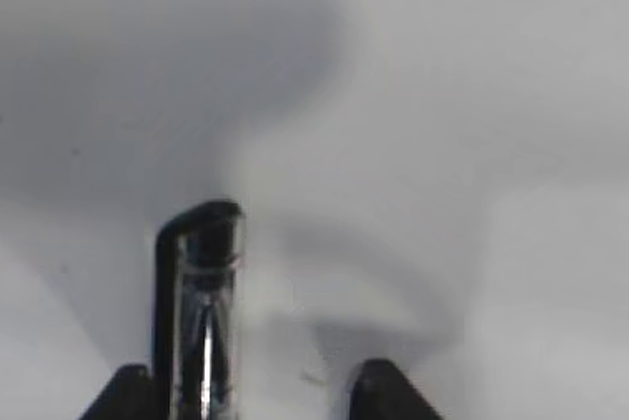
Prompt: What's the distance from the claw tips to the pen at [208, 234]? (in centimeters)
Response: The fingertips are 2.5 cm from the pen at [208, 234].

